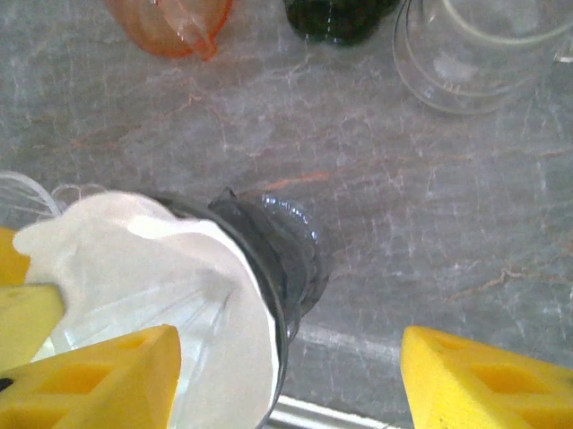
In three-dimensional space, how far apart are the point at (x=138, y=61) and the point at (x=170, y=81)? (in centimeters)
3.8 centimeters

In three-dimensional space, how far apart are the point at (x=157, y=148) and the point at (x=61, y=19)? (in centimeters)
15.9 centimeters

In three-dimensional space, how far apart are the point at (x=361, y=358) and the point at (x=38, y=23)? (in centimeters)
42.7 centimeters

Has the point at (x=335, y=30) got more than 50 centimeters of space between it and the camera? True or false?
false

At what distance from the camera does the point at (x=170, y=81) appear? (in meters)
0.308 meters

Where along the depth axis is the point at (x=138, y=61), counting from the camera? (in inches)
12.4 inches

